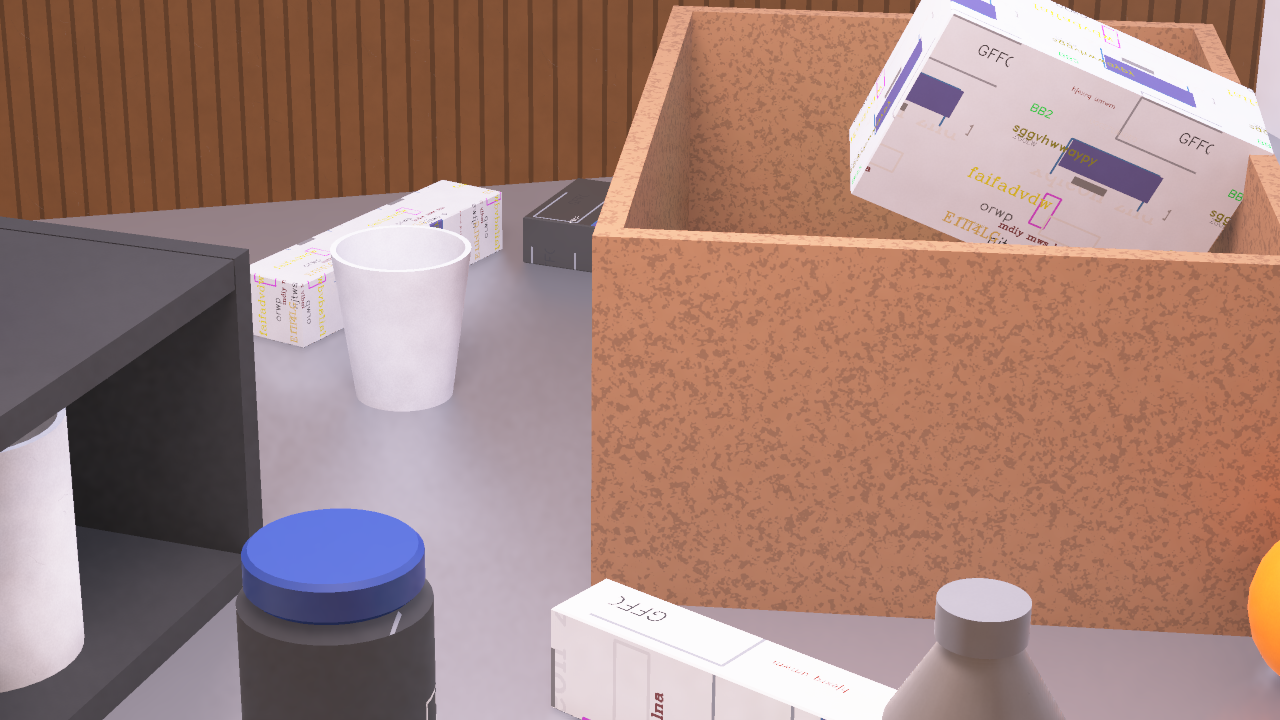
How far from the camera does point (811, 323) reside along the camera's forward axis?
1033 mm

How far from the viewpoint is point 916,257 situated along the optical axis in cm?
101.8

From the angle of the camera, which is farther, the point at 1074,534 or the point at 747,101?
the point at 747,101

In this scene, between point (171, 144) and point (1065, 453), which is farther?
point (171, 144)

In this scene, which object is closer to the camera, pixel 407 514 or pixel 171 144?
pixel 407 514

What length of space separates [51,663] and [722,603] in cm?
28.8

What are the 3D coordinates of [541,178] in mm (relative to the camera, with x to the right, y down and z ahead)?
(-147, -270, 3682)

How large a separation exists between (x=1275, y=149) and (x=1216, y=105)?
599mm

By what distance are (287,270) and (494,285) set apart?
5.58 inches

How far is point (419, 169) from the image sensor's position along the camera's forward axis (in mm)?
3707

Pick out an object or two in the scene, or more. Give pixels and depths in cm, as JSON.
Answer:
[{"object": "box", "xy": [1052, 132], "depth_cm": 114.4}, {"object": "cup", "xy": [402, 312], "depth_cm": 125.6}]

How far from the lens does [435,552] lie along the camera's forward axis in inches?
44.64

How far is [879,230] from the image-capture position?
4.668 ft

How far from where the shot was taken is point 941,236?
4.660 feet

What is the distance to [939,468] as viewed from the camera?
105.2cm

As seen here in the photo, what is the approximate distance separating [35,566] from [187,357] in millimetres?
134

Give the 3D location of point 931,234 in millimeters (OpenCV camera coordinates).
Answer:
(167, -72, 1421)

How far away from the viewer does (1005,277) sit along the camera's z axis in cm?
101.7
